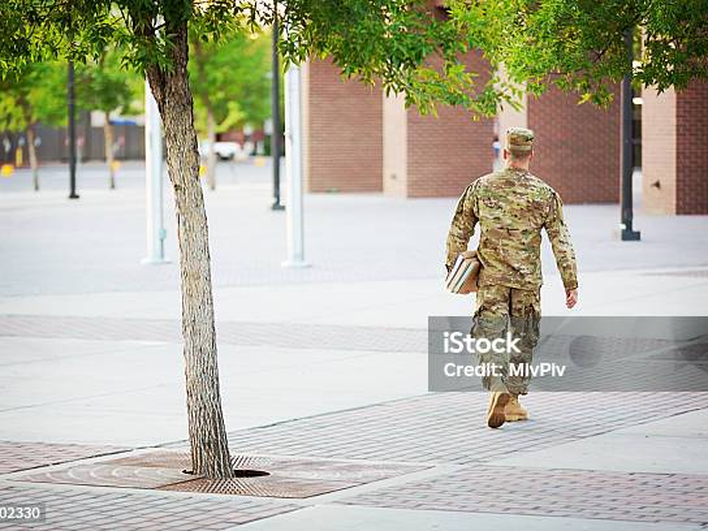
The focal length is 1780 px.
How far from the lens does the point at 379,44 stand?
9461 millimetres

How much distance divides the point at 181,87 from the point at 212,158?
46255mm

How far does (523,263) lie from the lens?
10928mm

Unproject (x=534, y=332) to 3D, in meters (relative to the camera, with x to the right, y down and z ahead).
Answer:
(1.12, 0.42, 11.05)

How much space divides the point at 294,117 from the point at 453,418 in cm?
1327

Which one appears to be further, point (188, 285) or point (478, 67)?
point (478, 67)

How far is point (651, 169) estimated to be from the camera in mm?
36554

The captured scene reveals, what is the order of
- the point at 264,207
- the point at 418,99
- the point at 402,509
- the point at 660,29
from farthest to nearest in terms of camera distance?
the point at 264,207
the point at 660,29
the point at 418,99
the point at 402,509

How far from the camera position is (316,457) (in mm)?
9907

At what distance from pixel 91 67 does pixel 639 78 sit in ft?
136

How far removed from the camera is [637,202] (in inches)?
1689

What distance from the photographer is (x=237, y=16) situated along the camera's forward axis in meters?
10.7

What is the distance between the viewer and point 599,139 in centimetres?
4299

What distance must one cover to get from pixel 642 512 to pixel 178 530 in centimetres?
211

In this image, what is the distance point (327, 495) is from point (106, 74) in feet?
163

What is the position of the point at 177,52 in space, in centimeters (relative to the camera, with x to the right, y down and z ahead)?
(-92, -111, 931)

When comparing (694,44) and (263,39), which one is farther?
(263,39)

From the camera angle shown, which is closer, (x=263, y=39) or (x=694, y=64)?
(x=694, y=64)

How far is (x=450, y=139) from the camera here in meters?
47.5

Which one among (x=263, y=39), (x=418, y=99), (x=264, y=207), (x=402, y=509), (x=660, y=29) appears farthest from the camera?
(x=263, y=39)

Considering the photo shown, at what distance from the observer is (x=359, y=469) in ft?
31.1

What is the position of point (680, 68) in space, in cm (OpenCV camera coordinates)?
(264, -160, 1442)

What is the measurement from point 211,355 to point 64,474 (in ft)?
3.25
